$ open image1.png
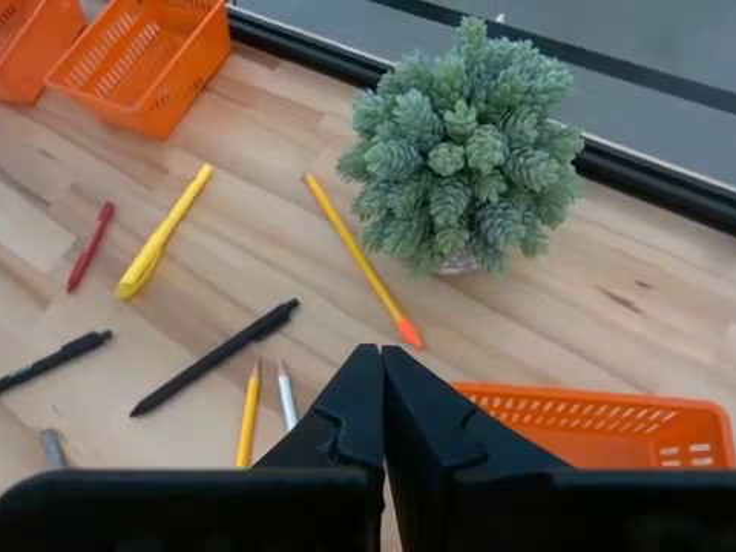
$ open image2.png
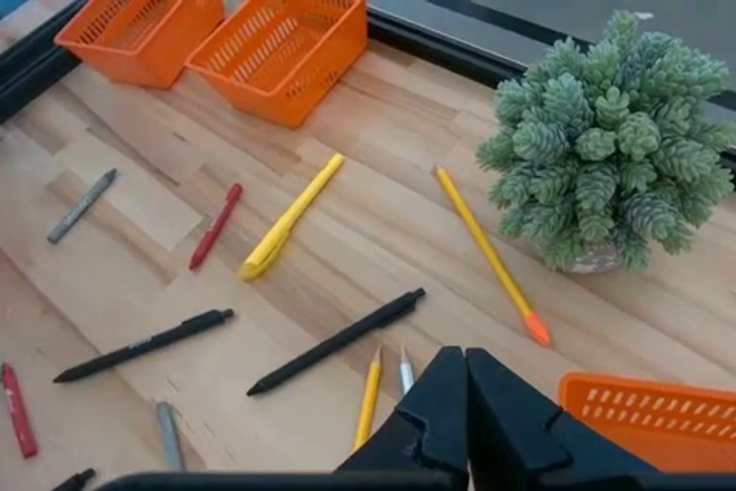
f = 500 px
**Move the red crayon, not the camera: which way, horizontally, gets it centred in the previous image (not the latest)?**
Right.

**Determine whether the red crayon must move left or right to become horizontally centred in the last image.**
Right.

